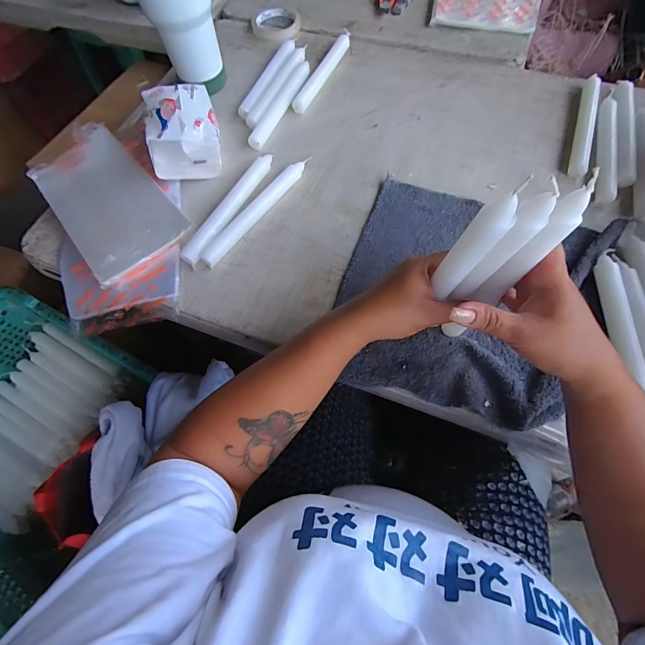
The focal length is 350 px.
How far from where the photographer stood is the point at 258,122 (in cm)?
53.0

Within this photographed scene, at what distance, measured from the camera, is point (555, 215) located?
0.223 meters

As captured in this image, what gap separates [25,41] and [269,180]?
1584mm

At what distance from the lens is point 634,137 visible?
0.477m

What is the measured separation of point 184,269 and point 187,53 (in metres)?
0.358

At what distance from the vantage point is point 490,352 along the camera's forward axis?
1.214 feet

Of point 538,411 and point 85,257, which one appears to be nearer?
point 538,411

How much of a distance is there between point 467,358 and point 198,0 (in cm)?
60.5

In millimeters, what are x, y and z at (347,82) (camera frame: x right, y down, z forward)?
(42, -406, 585)

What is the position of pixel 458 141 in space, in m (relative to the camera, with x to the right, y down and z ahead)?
(0.204, -0.271, 0.517)

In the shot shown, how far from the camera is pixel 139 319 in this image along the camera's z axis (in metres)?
0.422

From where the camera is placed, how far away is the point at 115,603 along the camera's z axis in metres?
0.179

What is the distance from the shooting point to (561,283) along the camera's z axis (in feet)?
0.823

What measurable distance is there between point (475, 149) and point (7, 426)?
3.187 ft

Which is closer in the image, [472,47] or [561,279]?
[561,279]

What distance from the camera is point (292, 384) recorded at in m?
0.311

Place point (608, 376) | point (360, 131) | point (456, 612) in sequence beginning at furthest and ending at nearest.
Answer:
point (360, 131), point (608, 376), point (456, 612)

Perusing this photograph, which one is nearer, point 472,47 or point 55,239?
point 55,239

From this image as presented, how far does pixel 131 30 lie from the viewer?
0.693 meters

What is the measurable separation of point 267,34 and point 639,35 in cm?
90.3

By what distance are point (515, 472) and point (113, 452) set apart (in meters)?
0.539

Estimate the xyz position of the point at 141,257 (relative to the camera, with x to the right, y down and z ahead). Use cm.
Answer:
(-22.7, -8.2, 43.2)

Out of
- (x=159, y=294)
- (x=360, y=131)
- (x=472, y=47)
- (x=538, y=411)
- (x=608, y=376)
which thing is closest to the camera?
(x=608, y=376)
